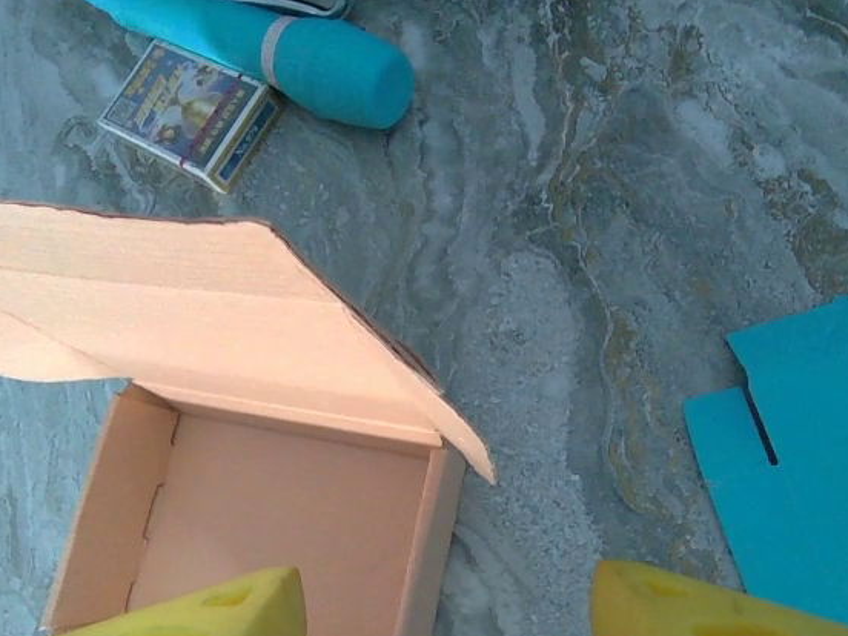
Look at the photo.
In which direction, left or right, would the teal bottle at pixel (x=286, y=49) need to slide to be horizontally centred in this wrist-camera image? right
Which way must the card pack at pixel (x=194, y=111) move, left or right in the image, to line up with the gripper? right
